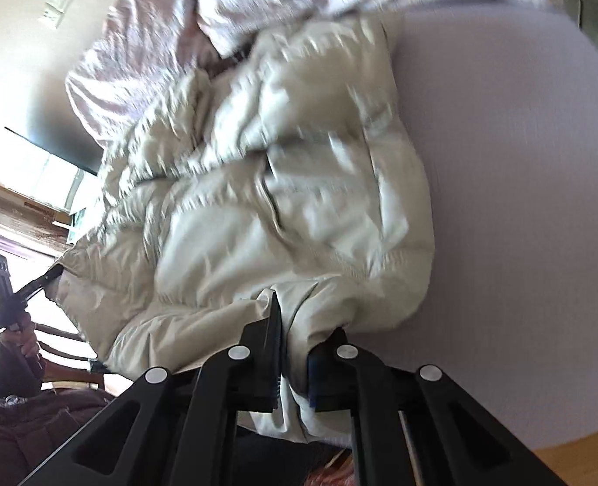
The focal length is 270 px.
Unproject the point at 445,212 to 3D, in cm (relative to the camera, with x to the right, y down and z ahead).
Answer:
(11.8, -2.3, 19.3)

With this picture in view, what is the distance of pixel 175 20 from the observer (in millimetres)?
333

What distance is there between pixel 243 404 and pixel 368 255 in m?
0.12

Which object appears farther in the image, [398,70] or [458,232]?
[398,70]

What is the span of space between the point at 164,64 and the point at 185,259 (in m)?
0.43

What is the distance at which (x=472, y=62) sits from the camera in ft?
0.64

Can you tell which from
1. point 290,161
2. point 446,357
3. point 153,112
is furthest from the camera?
point 153,112

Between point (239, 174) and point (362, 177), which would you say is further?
point (239, 174)

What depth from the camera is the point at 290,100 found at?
0.625ft

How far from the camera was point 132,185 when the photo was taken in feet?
1.15

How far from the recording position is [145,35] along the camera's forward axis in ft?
1.16

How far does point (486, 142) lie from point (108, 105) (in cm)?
78.1

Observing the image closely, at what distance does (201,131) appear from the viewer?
30.1 centimetres

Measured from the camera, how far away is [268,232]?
0.20 meters

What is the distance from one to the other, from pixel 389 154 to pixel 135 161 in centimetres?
36.2

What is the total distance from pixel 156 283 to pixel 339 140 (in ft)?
0.76

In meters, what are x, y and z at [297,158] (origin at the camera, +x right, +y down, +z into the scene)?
(-0.001, -0.067, 0.208)

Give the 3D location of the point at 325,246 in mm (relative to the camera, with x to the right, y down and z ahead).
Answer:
(18, 3, 178)

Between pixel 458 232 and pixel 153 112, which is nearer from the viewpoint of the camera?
pixel 458 232

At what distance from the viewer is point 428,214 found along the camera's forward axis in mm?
150

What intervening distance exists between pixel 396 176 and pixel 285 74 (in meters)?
0.13

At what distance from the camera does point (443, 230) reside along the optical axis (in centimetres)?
19.1

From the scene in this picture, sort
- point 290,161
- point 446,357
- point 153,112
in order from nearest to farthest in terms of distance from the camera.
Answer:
point 446,357, point 290,161, point 153,112
